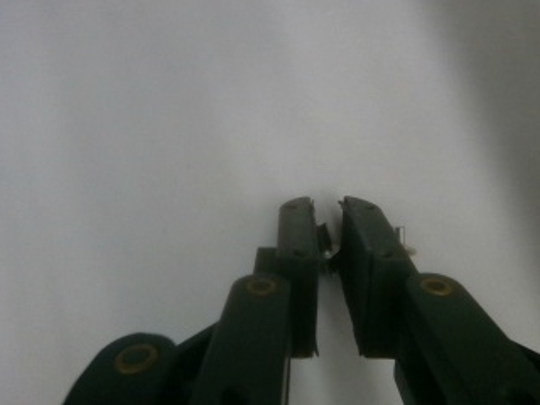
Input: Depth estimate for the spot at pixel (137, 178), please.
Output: Somewhere near 120mm.
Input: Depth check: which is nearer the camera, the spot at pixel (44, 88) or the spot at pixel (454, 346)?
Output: That's the spot at pixel (454, 346).
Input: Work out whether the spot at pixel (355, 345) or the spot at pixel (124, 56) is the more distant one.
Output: The spot at pixel (124, 56).
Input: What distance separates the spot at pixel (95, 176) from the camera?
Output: Looks like 122mm.
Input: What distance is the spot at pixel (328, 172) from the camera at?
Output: It's roughly 115mm from the lens.
